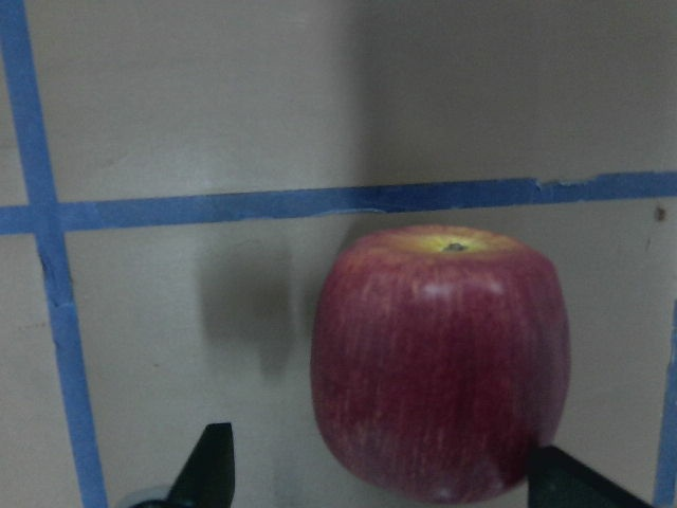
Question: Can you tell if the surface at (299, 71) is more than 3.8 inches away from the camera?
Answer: Yes

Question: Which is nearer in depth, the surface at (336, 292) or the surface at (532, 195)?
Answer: The surface at (336, 292)

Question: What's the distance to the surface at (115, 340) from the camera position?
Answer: Approximately 7.2 inches

